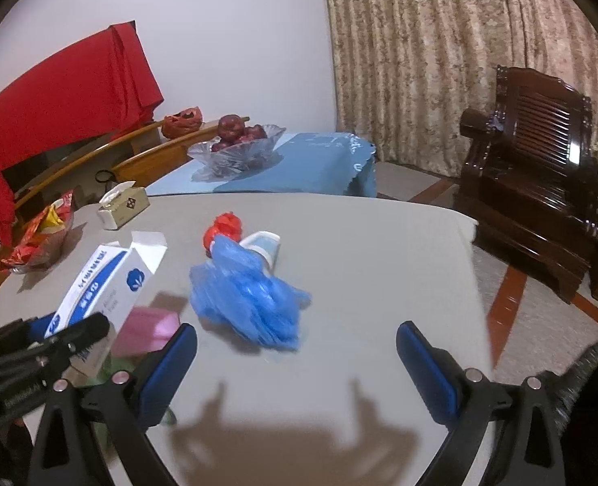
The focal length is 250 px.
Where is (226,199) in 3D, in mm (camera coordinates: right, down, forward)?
(-144, -87, 478)

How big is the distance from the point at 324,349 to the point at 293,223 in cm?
20.9

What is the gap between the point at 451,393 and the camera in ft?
0.187

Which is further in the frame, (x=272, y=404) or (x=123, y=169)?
(x=123, y=169)

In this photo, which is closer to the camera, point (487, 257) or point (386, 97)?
point (487, 257)

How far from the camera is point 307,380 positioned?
17.3 cm

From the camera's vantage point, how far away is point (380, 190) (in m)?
1.605

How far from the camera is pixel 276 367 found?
0.186 metres

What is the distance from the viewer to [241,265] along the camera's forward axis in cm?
19.0

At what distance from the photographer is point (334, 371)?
0.581ft

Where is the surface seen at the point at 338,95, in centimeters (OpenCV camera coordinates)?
(39.5, -147.1, 215.7)

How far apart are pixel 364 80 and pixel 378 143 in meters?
0.611

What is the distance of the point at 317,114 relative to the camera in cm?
213.1

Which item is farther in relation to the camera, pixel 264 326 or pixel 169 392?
pixel 264 326

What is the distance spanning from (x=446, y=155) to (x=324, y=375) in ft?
6.727

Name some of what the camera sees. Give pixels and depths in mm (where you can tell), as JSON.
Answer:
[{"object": "crumpled blue plastic cover", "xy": [251, 296], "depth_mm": 184}, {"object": "tissue box", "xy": [121, 207], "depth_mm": 462}, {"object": "dark wooden armchair", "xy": [539, 159]}, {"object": "pink mask", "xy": [146, 328], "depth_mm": 189}, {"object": "black trash bag", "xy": [596, 390]}, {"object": "red scrap", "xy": [223, 228], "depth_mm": 315}]

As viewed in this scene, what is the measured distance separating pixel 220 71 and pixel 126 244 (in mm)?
1593

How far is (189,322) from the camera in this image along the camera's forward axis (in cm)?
23.3
